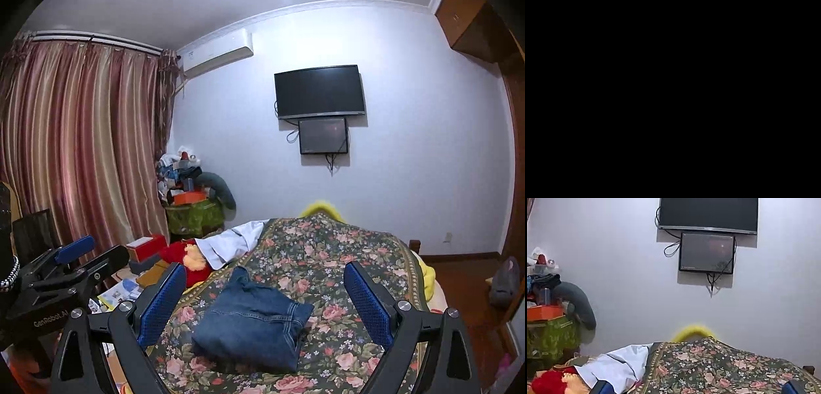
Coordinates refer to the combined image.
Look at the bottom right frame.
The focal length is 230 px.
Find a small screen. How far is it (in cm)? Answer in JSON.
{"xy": [706, 253], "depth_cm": 163.3}
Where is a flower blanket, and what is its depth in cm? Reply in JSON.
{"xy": [734, 372], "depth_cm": 96.5}
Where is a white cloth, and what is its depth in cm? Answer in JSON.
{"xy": [619, 364], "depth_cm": 90.2}
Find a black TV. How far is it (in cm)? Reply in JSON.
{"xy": [709, 204], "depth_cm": 157.2}
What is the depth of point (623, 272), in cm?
175.4
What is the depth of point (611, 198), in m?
1.630
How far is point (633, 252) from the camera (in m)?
1.721
